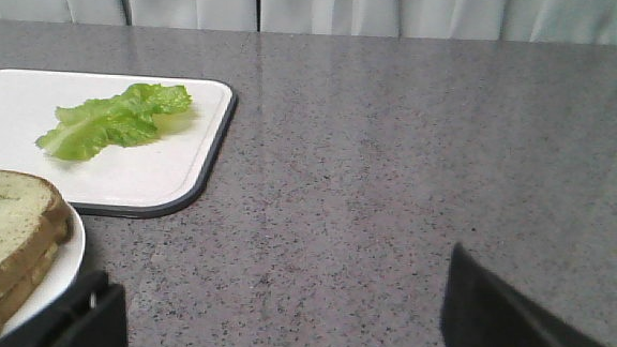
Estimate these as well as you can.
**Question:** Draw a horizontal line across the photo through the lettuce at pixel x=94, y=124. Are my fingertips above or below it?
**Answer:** Below.

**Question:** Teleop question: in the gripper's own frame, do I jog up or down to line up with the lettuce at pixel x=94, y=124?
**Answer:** Down.

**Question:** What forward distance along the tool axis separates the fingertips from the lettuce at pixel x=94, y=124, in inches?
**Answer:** 14.8 inches.

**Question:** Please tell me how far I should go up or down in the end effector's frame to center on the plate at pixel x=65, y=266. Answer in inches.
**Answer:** Down: 4.8 inches.

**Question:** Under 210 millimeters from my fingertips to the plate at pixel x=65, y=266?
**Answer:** No.

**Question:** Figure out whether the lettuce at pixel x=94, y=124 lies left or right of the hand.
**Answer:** Left.

